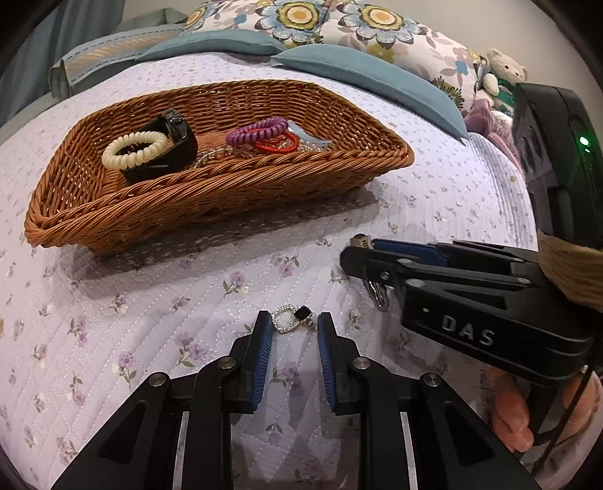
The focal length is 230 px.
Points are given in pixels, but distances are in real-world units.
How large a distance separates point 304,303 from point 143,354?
0.095 meters

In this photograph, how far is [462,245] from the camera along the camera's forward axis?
13.0cm

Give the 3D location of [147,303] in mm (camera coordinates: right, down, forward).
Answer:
(-83, 25, 109)

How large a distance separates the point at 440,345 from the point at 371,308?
5.8cm

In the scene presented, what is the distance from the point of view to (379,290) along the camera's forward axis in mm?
146

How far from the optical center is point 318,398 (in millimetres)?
99

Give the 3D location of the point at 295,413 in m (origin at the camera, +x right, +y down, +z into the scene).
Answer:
(-0.001, 0.074, 0.093)

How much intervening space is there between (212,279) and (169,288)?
2.7 cm

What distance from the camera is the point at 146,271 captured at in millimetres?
121

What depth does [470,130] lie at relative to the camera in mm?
564

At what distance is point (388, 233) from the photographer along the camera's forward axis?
0.595 feet

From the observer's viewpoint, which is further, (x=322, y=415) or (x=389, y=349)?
(x=389, y=349)

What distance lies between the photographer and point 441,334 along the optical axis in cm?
6.5

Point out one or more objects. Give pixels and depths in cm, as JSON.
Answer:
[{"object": "small square earring", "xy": [291, 317], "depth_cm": 12.6}, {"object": "wicker basket", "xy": [226, 188], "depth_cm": 9.9}, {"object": "quilted bedspread", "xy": [112, 339], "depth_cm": 9.0}]

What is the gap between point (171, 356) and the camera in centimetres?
9.7

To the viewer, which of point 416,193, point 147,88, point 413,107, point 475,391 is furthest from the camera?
point 413,107

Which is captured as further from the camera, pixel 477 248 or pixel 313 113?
pixel 313 113

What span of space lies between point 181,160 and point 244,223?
0.068m
